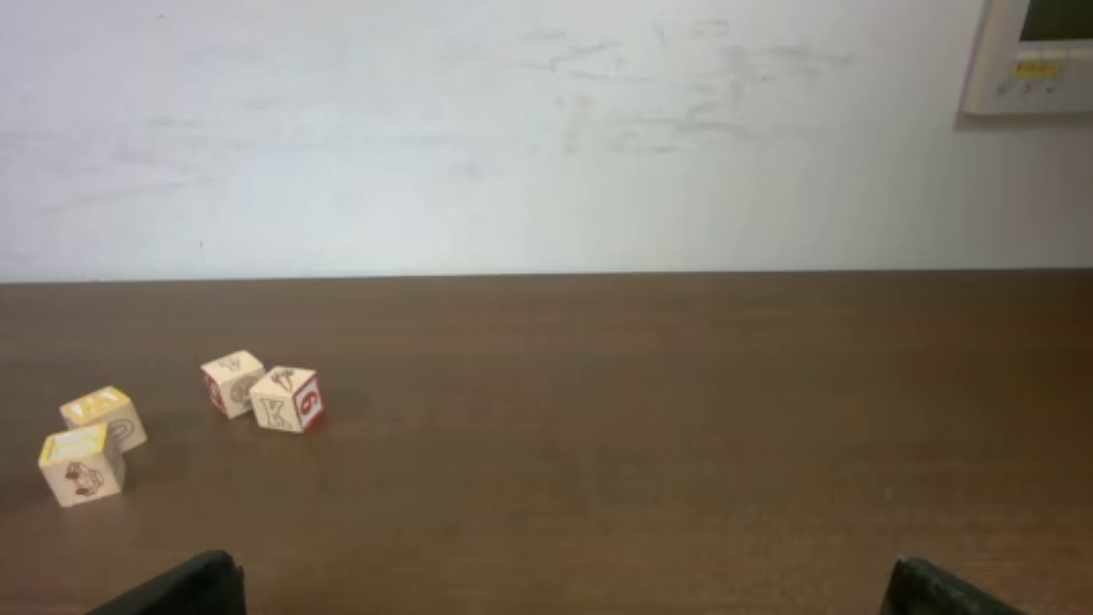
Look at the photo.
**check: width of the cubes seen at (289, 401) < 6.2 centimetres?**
Yes.

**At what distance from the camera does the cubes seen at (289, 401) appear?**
About 40.7 centimetres.

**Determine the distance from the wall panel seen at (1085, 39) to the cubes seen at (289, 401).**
About 62.5 centimetres.

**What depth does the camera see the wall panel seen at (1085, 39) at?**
About 49.2 centimetres.

